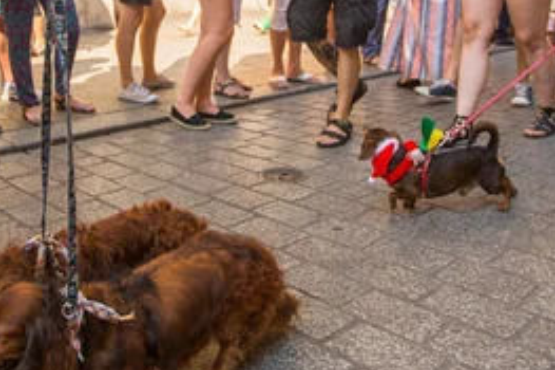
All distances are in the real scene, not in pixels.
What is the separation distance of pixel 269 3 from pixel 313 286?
8.56 m

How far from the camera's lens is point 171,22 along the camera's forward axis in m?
9.72

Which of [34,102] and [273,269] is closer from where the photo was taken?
[273,269]

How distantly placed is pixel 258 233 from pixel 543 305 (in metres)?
1.22

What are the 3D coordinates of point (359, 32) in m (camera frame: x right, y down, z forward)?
(0.52, -0.97, 4.40)

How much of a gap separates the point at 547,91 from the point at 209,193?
265 cm

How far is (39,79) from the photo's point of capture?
631 cm

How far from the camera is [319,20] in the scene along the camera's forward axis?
15.2 feet

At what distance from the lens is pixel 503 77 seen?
6890mm

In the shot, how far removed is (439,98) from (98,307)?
4.83 metres

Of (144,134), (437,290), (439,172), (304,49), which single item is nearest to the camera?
(437,290)

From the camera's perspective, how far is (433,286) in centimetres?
267

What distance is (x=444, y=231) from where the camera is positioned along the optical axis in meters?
3.21

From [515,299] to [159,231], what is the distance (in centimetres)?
128

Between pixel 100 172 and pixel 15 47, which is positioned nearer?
pixel 100 172

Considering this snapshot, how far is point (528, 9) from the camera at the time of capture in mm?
4352

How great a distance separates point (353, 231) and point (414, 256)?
0.36 metres

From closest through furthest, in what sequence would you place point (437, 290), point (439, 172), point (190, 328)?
point (190, 328)
point (437, 290)
point (439, 172)

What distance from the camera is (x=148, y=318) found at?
6.00 ft

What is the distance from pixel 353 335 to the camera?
2.34 m

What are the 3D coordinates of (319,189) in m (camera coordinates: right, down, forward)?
(0.22, 0.01, 3.75)

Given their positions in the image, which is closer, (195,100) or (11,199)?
(11,199)

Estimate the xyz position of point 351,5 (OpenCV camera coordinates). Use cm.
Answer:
(47, -113, 435)
